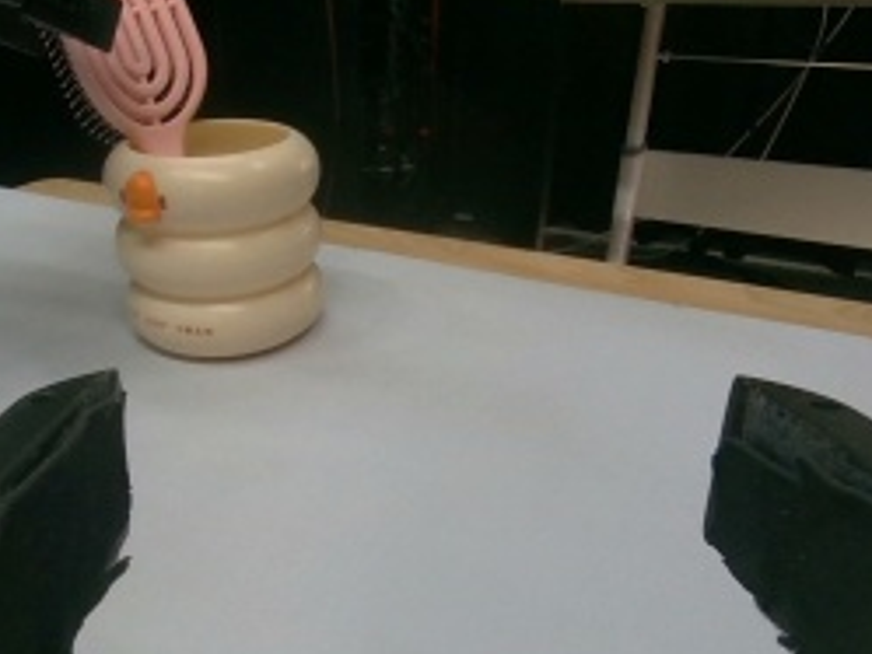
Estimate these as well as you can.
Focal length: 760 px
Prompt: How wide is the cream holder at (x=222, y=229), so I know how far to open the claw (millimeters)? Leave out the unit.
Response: 94

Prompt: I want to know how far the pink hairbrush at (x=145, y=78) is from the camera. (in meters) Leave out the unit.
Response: 0.337

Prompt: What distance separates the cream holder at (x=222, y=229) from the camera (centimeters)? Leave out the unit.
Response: 33.9

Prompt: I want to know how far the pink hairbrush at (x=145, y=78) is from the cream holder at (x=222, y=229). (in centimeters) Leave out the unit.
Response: 7.5

